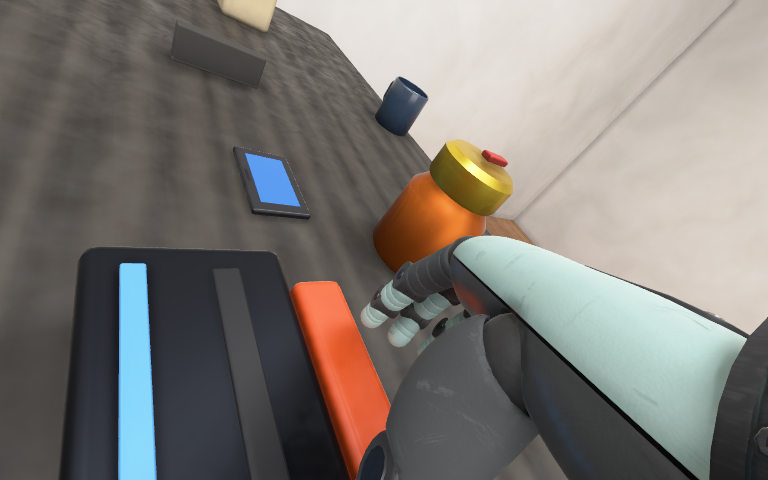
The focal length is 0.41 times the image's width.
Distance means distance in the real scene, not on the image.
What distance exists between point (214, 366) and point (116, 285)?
5.9cm

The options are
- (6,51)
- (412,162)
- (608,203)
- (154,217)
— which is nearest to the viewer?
(154,217)

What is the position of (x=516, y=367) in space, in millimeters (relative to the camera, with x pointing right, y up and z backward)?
(27, -26, -68)

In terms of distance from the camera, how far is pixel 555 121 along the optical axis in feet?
7.79

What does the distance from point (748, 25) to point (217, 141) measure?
3.36 meters

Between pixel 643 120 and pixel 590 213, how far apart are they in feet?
2.55

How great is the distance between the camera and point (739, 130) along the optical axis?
85.42 inches

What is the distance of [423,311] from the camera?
187 mm

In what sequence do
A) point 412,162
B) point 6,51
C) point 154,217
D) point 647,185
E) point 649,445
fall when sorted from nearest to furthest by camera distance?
1. point 649,445
2. point 154,217
3. point 6,51
4. point 412,162
5. point 647,185

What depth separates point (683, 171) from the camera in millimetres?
2367

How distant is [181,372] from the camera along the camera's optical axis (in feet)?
0.47

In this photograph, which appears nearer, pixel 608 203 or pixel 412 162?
pixel 412 162

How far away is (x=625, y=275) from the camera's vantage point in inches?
102.15

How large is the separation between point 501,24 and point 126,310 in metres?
1.93

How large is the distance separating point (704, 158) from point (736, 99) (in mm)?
392

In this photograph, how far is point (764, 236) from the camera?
2.07 metres

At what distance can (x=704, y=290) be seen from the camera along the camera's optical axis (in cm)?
225.7

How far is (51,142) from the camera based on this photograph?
27.2cm

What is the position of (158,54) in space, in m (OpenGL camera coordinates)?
(-0.309, 0.254, -0.457)

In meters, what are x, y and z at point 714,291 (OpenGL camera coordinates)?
(2.199, -0.343, -2.221)

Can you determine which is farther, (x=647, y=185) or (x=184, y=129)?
(x=647, y=185)

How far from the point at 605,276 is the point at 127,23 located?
654 millimetres

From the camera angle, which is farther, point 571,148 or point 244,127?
point 571,148
